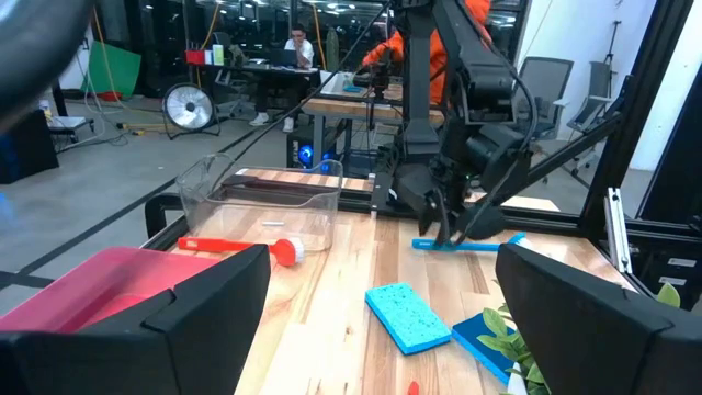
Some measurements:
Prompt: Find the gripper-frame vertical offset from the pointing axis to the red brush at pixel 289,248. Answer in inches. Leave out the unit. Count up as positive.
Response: -7.4

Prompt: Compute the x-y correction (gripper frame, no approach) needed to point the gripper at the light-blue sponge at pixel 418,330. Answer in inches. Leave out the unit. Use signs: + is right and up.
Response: (+2.5, -8.7)

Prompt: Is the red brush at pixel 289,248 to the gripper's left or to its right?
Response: left

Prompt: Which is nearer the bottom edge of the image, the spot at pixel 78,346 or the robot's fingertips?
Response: the spot at pixel 78,346

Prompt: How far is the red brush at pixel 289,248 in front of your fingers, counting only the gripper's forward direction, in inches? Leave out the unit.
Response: 14.5

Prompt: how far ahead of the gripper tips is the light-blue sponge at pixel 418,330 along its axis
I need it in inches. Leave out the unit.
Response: 9.2

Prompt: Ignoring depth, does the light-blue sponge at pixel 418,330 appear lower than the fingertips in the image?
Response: yes

